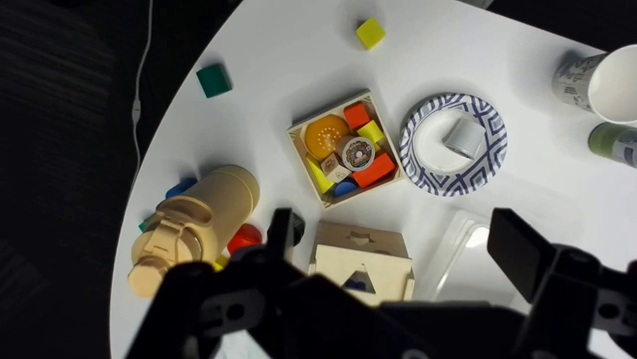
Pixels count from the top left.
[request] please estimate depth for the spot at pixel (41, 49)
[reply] The spot at pixel (41, 49) sits about 129.5 centimetres away.
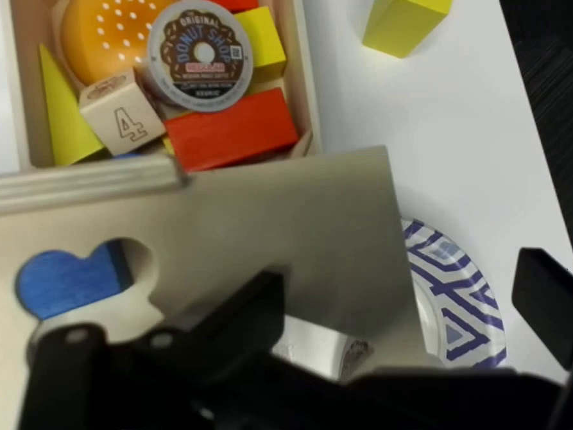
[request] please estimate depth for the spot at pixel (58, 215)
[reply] The spot at pixel (58, 215) sits about 13.6 centimetres away.
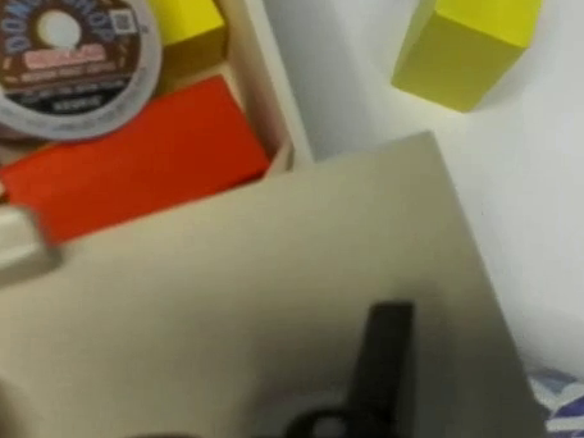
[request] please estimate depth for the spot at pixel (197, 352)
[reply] The spot at pixel (197, 352) sits about 15.1 centimetres away.
